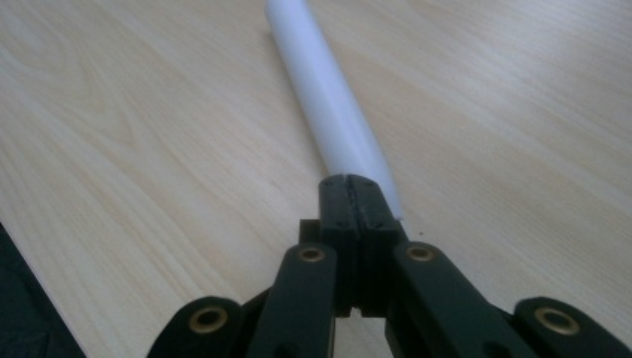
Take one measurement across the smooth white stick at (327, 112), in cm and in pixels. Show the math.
Real size: about 2.4 cm
Endpoints: (309, 121), (355, 100)
Size in the image = sqrt((355 - 309)^2 + (121 - 100)^2) = 51 px
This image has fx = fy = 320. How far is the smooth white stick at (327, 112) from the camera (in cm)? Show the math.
Depth = focal length * real size / size in the image = 320 * 2.4 / 51 = 15.1 cm
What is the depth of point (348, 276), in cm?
7.8
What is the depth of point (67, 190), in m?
0.16
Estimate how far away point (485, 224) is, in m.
0.15
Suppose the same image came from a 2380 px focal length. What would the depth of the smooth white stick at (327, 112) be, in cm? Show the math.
Depth = focal length * real size / size in the image = 2380 * 2.4 / 51 = 112.0 cm
